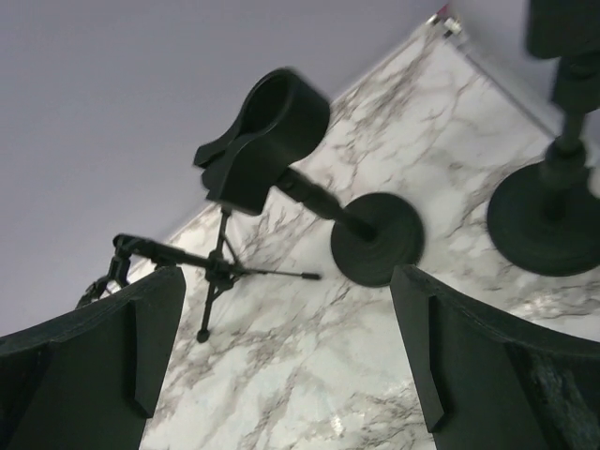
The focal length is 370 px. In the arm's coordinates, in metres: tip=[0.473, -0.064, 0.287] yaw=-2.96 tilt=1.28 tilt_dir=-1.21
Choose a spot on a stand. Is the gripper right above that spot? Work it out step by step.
Stand: at (221, 274)
Spot straight below the gripper: (434, 327)
Offset right in the image ≈ -0.231 m
Offset up in the image ≈ 0.072 m
Image right, in the arm's axes = (cos(yaw), sin(yaw)) = (cos(-2.96), sin(-2.96)) = (-0.984, -0.181)
Image up, in the arm's axes = (-sin(yaw), cos(yaw)) = (0.181, -0.984)
Move = offset right · image right + offset up · image up = -0.231 · (-0.984, -0.181) + 0.072 · (0.181, -0.984) = (0.240, -0.029) m
New position = tip + move = (0.473, -0.064) + (0.240, -0.029) = (0.713, -0.093) m
Length of the move = √(0.240² + (-0.029)²) = 0.242 m
Lined up (within 0.02 m)? 0.242 ≥ 0.02, so no
